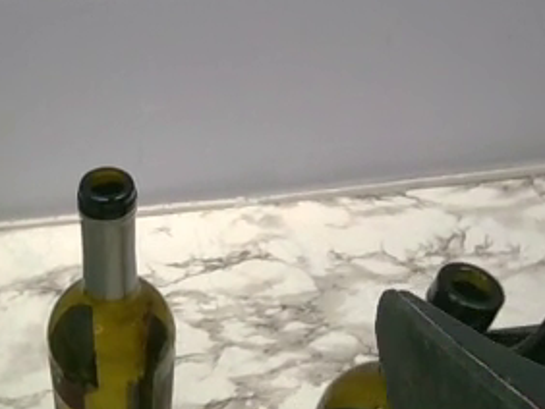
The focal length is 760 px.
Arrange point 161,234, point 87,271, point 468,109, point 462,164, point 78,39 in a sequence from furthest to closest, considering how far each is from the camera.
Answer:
point 462,164
point 468,109
point 161,234
point 78,39
point 87,271

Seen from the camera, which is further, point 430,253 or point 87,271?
point 430,253

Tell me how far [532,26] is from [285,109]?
0.864 ft

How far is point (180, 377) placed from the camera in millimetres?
629

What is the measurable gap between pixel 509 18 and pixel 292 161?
0.256 metres

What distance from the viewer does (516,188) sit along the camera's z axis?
88.3cm

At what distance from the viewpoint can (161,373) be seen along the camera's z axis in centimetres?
43.4

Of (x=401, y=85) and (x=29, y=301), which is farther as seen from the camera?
(x=401, y=85)

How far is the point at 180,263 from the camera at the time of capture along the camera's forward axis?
73.0 centimetres

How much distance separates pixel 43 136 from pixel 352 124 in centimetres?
31.8

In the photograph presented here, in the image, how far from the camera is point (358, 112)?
0.797 meters

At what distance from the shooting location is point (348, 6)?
0.710 metres

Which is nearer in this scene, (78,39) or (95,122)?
(78,39)

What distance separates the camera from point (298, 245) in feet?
2.526

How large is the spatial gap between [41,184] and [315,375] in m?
0.323

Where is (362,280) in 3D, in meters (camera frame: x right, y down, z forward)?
(0.085, 0.074, 0.742)

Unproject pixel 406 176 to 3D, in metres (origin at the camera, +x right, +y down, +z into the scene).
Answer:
(0.150, -0.031, 0.877)

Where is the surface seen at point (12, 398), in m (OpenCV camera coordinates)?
(-0.210, 0.157, 0.592)

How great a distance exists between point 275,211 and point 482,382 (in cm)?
70.5

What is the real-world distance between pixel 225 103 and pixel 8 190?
0.230m

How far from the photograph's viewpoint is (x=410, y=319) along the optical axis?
13.2 centimetres

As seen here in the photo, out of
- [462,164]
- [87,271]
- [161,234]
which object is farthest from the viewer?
[462,164]

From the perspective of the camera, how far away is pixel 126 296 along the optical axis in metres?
0.401
